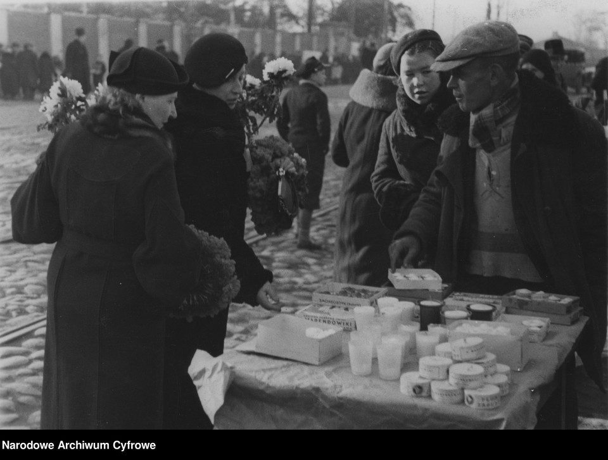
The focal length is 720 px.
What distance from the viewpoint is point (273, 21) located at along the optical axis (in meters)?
4.05

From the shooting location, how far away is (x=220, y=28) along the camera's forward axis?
371 centimetres

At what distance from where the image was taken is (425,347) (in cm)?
213

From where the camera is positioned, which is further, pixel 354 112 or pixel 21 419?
pixel 354 112

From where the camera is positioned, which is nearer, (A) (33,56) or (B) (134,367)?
(B) (134,367)

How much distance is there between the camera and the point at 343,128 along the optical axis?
4.23 meters

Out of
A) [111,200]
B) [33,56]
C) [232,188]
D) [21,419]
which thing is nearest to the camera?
[111,200]

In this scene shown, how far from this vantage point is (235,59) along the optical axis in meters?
2.74

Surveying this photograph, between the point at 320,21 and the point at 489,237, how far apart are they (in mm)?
1673

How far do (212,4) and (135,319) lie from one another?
2135 mm

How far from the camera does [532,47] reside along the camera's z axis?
3807 mm

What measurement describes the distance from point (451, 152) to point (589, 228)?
0.63 metres

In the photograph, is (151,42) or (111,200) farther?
(151,42)

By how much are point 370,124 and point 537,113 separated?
136cm

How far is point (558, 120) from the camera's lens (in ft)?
9.05

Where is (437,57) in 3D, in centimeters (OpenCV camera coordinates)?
(53, -68, 281)

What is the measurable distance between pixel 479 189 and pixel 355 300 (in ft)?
2.52

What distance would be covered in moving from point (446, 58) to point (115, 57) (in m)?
1.25

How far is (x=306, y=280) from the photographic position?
5.84 m

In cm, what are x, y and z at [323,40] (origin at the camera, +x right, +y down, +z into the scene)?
(12, -110, 416)

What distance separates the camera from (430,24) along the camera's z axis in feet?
10.4

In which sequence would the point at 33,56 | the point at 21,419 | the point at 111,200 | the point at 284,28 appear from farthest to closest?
the point at 33,56 > the point at 284,28 > the point at 21,419 > the point at 111,200

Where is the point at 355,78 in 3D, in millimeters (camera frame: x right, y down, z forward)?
(317, -930, 4398)
